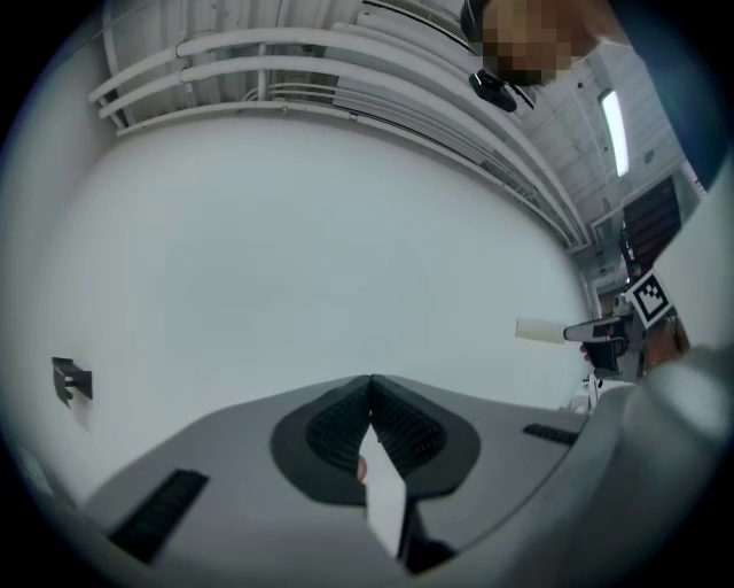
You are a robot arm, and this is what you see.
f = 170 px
The spot at pixel (451, 217) is how far from the camera?
A. 0.78 m
B. 1.40 m
A. 0.78 m

Quick one: depth of the spot at pixel (262, 288)?
A. 0.41 m
B. 0.06 m
C. 0.21 m
D. 0.11 m
A. 0.41 m

I want the one farther from the camera, the spot at pixel (465, 355) or the spot at pixel (323, 291).
A. the spot at pixel (465, 355)
B. the spot at pixel (323, 291)
A. the spot at pixel (465, 355)

What's the distance from my viewpoint to the spot at pixel (326, 131)?
A. 0.42 m
B. 1.27 m
C. 0.73 m
D. 2.21 m
C. 0.73 m

How much distance separates the camera from the spot at pixel (360, 366)?
A. 0.43 m
B. 0.93 m
A. 0.43 m

Given 0.2 m, is the spot at pixel (299, 269) nearer the camera than that?
A. Yes
B. No
B. No

Determine the distance from the spot at pixel (360, 366) to the spot at pixel (323, 291).
A. 0.15 m
B. 0.23 m
B. 0.23 m

Checking: how far is the spot at pixel (451, 217) from the spot at pixel (299, 269)?
A. 2.35 m
B. 0.75 m
C. 1.33 m
B. 0.75 m

